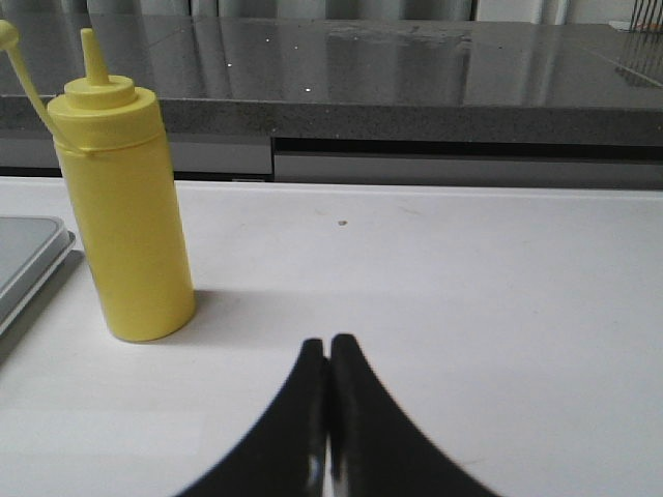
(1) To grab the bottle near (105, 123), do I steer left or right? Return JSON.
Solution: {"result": "left"}
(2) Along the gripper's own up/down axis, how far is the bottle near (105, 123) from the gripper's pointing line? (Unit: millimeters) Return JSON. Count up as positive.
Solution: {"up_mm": 31}
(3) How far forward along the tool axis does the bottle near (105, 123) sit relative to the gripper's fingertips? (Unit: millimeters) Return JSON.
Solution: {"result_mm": 182}
